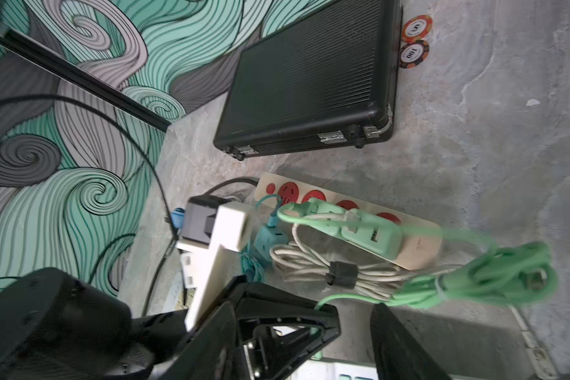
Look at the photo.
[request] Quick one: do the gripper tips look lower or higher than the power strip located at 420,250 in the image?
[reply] Lower.
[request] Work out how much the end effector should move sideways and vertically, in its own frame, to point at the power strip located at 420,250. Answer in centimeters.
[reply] Right by 10.7 centimetres, down by 4.3 centimetres.
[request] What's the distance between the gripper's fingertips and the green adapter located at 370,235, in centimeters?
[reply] 9.8 centimetres.
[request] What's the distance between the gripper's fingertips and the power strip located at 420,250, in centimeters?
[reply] 14.7 centimetres.
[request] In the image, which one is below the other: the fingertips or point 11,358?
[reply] Point 11,358.
